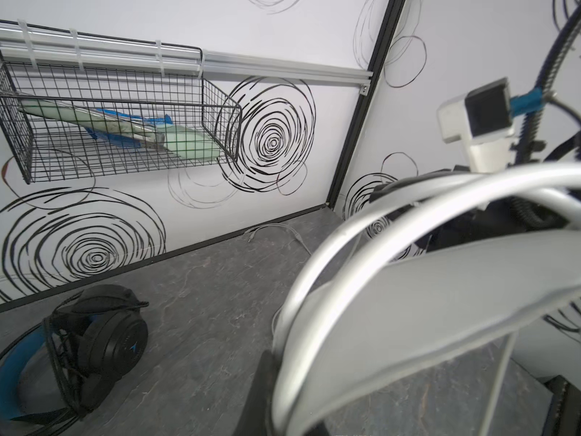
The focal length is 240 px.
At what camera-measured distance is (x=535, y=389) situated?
0.534 meters

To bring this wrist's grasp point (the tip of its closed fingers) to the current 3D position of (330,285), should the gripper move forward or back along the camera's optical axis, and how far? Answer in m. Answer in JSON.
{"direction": "back", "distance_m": 0.028}

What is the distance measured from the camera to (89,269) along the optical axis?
1.780 feet

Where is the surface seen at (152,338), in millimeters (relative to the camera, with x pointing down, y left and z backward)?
(215, 266, -452)

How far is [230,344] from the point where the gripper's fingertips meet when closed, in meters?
0.437

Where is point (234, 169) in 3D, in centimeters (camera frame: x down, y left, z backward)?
(-12.2, 15.3, -65.0)

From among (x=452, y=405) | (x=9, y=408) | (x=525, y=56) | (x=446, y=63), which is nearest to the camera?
(x=9, y=408)

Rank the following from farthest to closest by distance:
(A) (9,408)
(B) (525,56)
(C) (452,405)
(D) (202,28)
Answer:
1. (B) (525,56)
2. (C) (452,405)
3. (D) (202,28)
4. (A) (9,408)

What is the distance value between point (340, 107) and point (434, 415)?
73.5 centimetres

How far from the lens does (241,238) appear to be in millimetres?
708

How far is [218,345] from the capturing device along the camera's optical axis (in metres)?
0.468

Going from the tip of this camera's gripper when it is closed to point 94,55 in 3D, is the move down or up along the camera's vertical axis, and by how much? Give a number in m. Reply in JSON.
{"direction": "up", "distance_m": 0.273}

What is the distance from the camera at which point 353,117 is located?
814 millimetres

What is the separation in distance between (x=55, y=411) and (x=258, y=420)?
0.448 meters

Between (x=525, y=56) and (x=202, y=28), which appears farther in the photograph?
(x=525, y=56)

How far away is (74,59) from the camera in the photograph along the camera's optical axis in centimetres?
33.4

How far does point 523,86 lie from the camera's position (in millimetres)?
518

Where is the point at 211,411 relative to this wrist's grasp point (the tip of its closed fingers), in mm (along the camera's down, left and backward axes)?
(243, 125, -294)

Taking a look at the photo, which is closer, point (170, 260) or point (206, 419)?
point (206, 419)

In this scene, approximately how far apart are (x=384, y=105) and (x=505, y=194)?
78.9cm

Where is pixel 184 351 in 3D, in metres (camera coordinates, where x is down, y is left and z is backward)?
(0.234, 0.201, -0.446)

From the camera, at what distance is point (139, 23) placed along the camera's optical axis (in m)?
0.382

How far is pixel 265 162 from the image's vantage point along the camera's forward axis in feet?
2.313

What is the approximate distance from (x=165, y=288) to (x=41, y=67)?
40.9 cm

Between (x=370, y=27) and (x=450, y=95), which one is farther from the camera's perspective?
(x=370, y=27)

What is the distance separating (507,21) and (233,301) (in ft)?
2.603

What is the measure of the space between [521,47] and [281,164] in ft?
1.862
